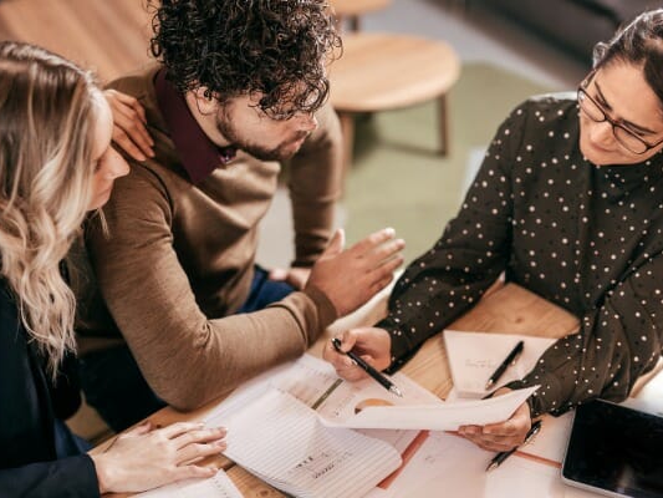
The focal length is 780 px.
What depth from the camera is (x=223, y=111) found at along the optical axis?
127 centimetres

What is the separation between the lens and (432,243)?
8.93 ft

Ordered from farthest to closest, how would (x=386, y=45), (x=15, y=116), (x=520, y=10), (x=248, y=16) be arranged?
(x=520, y=10) > (x=386, y=45) > (x=248, y=16) > (x=15, y=116)

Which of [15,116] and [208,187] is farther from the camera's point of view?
[208,187]

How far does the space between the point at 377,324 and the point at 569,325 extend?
1.11 feet

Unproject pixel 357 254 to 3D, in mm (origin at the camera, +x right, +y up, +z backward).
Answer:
(47, -10, -1426)

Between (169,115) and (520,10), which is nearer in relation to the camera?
(169,115)

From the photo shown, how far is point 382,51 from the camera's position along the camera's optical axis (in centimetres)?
312

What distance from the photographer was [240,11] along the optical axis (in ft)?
3.88

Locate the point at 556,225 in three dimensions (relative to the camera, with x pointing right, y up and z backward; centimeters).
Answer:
(40, 4, -142)

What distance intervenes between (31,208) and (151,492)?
0.42 metres

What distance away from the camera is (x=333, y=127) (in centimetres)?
171

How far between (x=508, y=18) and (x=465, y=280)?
10.2ft

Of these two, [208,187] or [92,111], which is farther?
[208,187]

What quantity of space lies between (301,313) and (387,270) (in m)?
0.19

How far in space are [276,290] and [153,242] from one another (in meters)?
0.59

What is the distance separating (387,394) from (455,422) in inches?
7.5

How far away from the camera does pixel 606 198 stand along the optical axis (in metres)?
1.37

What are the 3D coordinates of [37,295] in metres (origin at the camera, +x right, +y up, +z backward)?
(-0.40, -0.06, -1.06)

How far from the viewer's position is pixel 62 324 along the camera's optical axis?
114 centimetres

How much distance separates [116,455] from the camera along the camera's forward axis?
1102mm

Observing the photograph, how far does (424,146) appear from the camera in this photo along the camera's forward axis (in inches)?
129

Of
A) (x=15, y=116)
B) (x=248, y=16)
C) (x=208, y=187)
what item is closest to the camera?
(x=15, y=116)
